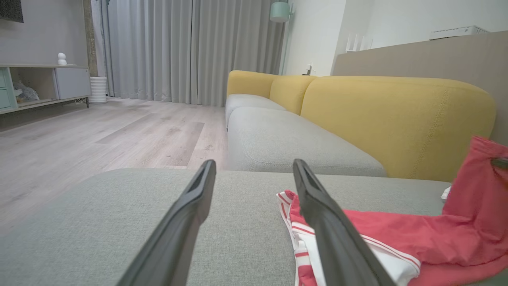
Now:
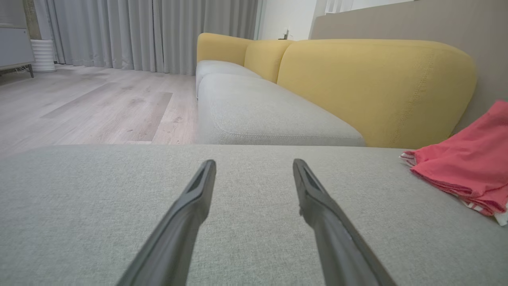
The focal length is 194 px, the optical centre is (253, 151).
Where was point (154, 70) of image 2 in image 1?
[189, 102]
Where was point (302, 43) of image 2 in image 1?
[324, 79]
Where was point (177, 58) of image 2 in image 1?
[209, 92]
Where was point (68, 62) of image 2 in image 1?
[116, 95]
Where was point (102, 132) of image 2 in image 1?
[145, 157]
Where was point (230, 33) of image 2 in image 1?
[257, 69]
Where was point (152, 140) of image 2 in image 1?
[187, 165]
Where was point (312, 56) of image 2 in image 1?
[334, 91]
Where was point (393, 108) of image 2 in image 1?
[412, 141]
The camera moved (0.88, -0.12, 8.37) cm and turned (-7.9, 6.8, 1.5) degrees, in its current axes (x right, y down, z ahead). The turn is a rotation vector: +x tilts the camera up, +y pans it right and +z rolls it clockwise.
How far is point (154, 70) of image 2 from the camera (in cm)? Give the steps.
Same point in image 1: (189, 102)
Lens distortion: small
Without the rotation = (189, 102) rotated by (7.9, -6.8, -1.5) degrees = (157, 71)
Disparity in x = 157 - 154 = 3 px, too small to triangulate
Estimated depth ≈ 317.2 cm
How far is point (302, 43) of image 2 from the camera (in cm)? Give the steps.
Same point in image 1: (324, 79)
Lens distortion: small
Without the rotation = (324, 79) rotated by (7.9, -6.8, -1.5) degrees = (300, 48)
Disparity in y = 48 - 43 = 5 px, too small to triangulate
Estimated depth ≈ 128.5 cm
